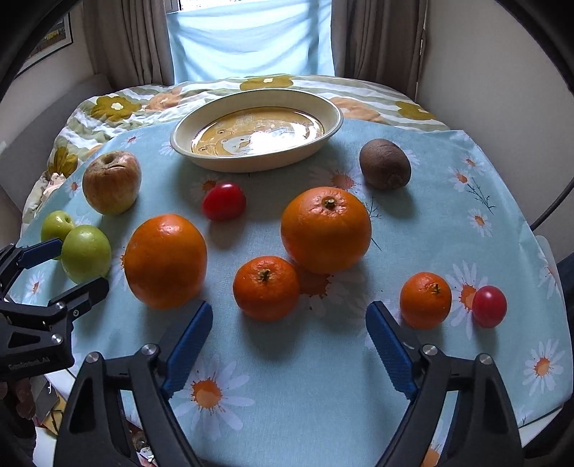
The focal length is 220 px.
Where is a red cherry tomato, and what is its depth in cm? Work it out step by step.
Location: (224, 201)
Edges: (221, 183), (226, 220)
Span in pixels = √((226 − 221)² + (220 − 183)²) = 37 px
Physical span ≈ 2.9 cm
Depth = focal length × physical span ÷ span in pixels = 220 × 2.9 ÷ 37 = 17.2 cm
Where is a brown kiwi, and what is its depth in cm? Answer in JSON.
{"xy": [385, 166], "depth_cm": 16.9}
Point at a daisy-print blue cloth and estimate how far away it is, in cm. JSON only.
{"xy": [300, 389], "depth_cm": 10.7}
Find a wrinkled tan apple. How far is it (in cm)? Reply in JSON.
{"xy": [112, 179], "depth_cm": 14.9}
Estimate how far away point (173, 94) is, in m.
0.89
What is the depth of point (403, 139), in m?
0.25
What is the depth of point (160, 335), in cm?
12.4
